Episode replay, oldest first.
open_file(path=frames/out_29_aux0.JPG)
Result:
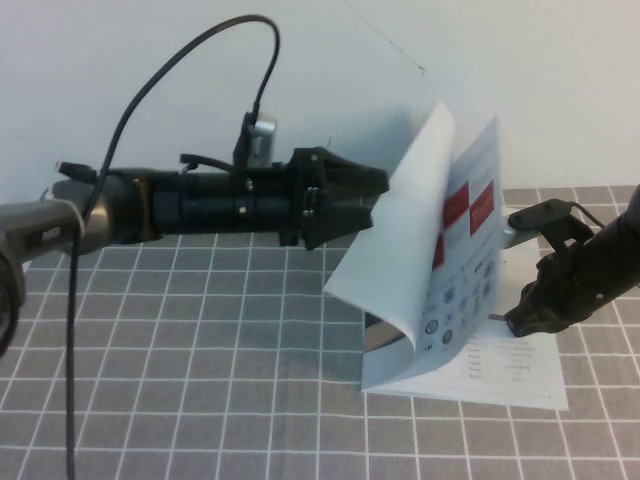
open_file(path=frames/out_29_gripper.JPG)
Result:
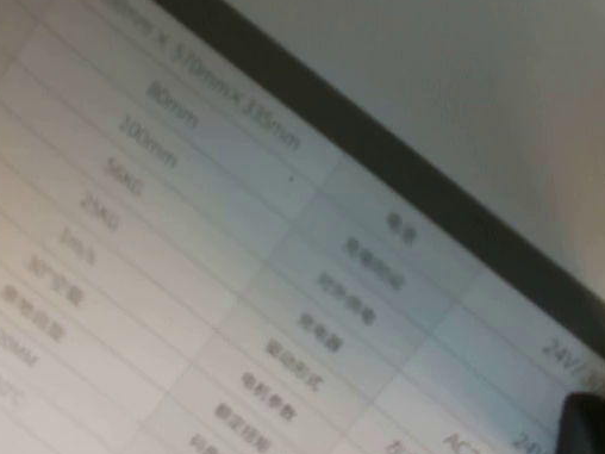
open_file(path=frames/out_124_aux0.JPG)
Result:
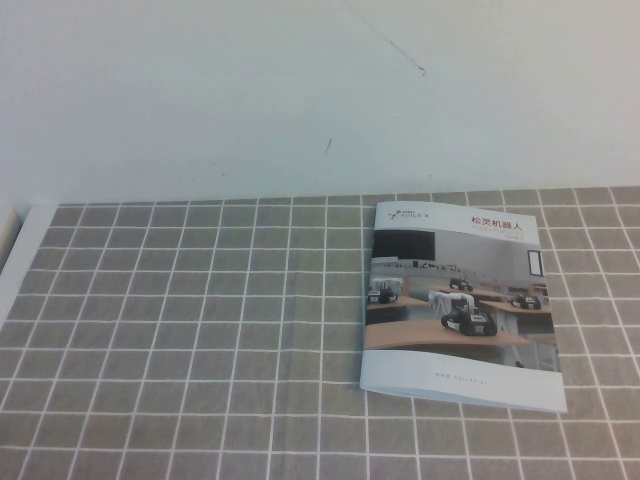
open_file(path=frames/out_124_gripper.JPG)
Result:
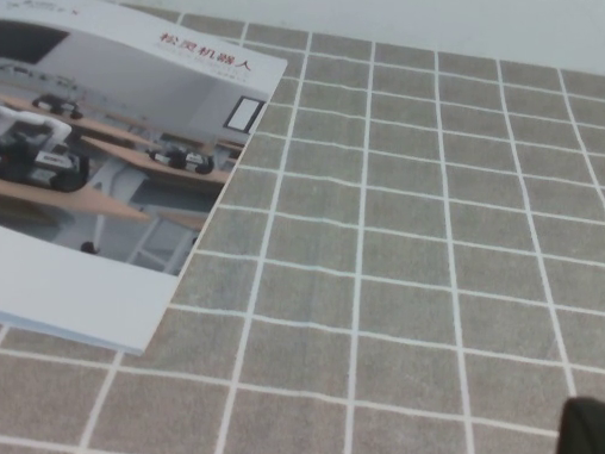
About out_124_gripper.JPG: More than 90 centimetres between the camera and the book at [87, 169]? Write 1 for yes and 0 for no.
0

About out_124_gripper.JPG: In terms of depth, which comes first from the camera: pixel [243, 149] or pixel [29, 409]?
pixel [29, 409]

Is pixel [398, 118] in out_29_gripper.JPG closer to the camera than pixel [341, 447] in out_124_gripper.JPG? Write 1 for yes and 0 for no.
1

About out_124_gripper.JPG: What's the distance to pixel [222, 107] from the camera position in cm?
roughly 45.4 centimetres

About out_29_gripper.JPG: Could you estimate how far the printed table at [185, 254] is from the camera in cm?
roughly 13.2 centimetres

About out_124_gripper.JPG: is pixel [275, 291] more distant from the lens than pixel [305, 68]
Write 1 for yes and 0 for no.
0

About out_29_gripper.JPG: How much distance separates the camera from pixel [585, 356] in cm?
roughly 12.0 centimetres

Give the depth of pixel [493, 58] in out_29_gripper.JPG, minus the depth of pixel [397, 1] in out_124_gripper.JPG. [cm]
-42.7 centimetres

